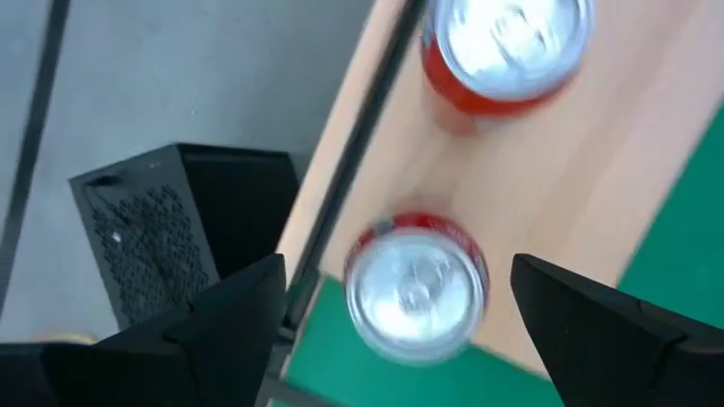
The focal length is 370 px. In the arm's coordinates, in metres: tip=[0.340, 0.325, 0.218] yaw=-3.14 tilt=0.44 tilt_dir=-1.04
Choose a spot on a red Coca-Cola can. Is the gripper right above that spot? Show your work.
Red Coca-Cola can: pixel (415, 271)
Going straight down, the gripper lands at: (412, 259)
Error right in the image: about 0.001 m
Error up in the image: about -0.005 m
Image right, in the arm's axes = (cos(yaw), sin(yaw)) = (cos(-3.14), sin(-3.14)) = (-1.000, -0.002)
Image up, in the arm's axes = (-sin(yaw), cos(yaw)) = (0.002, -1.000)
Move = error right * image right + error up * image up = 0.001 * (-1.000, -0.002) + (-0.005) * (0.002, -1.000) = (-0.001, 0.005) m
Target = tip + move = (0.340, 0.325) + (-0.001, 0.005) = (0.339, 0.330) m
Length of the move = sqrt((-0.001)^2 + 0.005^2) = 0.005 m
Lined up (within 0.02 m)? 0.005 < 0.02, so yes
